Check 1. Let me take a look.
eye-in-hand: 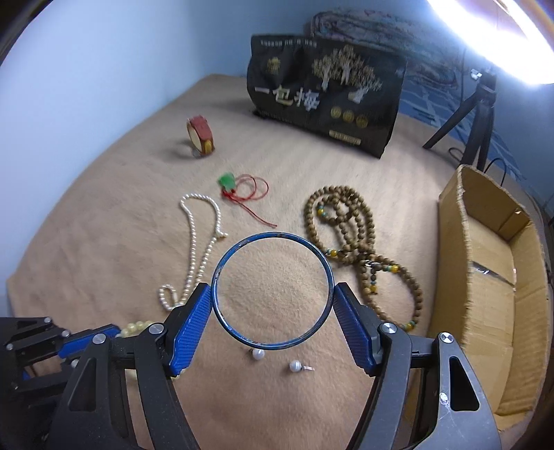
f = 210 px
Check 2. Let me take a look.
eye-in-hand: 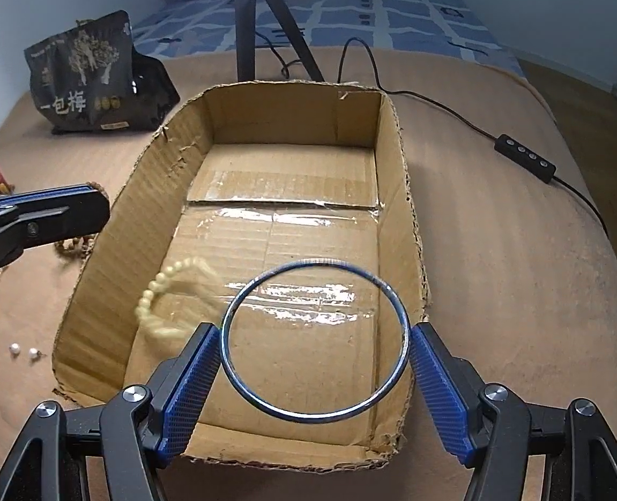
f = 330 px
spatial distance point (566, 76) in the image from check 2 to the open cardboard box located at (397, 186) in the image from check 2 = 69 inches
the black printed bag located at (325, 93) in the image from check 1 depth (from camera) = 9 inches
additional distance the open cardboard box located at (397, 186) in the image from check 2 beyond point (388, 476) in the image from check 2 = 2 inches
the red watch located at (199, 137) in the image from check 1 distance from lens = 9 inches
